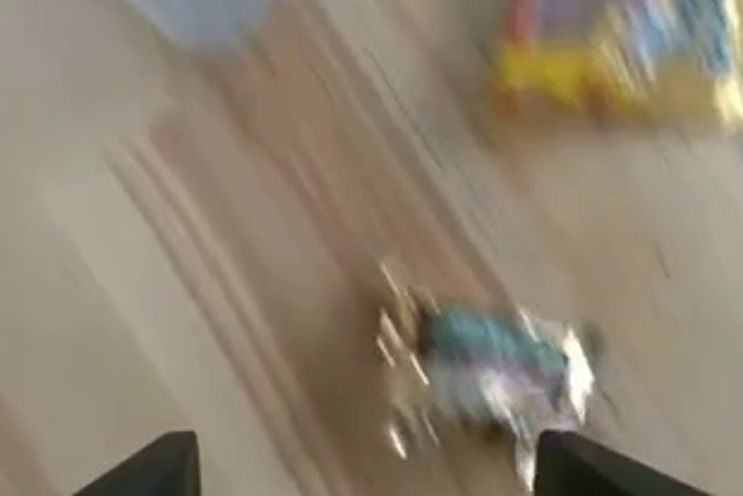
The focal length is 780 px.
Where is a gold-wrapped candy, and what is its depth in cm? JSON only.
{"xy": [490, 367], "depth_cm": 16.8}
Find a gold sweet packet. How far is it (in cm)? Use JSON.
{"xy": [650, 39], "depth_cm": 16.6}
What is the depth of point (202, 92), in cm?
17.7
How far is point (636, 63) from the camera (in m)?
0.17
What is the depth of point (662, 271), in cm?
17.0
